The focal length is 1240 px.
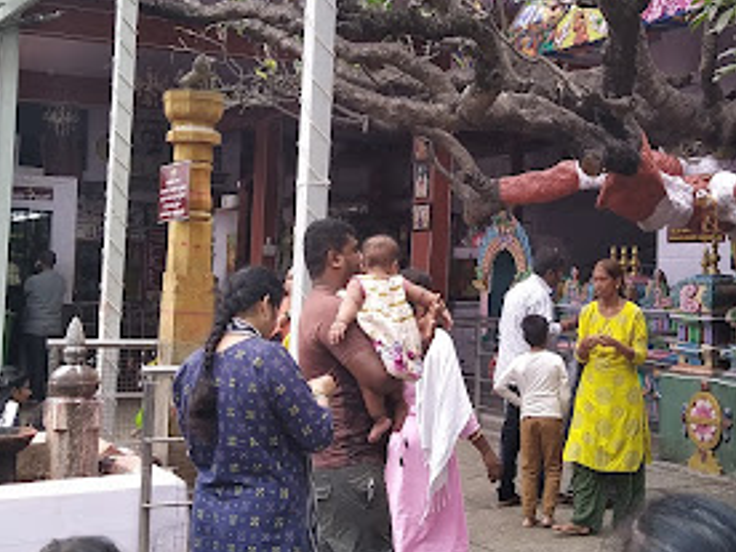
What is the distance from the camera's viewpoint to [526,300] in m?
8.12

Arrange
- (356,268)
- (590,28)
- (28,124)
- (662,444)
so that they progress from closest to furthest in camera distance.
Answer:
(356,268) < (662,444) < (590,28) < (28,124)

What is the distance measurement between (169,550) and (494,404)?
285 inches

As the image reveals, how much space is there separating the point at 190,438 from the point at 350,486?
0.71 meters

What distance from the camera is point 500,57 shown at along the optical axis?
25.7 feet

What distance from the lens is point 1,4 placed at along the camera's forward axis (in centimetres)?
1069

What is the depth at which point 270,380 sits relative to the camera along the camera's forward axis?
3636mm

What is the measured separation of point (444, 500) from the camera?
17.0 ft

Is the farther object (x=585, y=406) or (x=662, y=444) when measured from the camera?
(x=662, y=444)

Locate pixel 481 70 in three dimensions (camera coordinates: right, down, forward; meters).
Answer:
(0.73, -1.32, 7.92)

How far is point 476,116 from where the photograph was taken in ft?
26.8

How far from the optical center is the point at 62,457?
21.7 feet

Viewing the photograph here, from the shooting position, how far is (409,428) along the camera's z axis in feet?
17.1

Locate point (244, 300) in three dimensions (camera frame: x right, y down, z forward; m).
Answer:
(-0.37, 0.07, 3.84)

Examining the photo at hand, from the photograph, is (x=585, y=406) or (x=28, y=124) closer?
(x=585, y=406)

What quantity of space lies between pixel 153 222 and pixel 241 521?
14835 mm

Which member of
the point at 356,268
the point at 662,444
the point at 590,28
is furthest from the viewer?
the point at 590,28

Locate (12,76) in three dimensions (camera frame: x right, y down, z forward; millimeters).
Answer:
(-3167, -1798, 11295)

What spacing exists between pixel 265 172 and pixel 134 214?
213 centimetres

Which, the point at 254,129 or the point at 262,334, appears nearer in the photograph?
the point at 262,334

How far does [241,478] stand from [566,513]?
15.4 feet

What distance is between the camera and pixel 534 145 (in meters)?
17.1

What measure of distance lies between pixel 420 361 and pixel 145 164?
1399cm
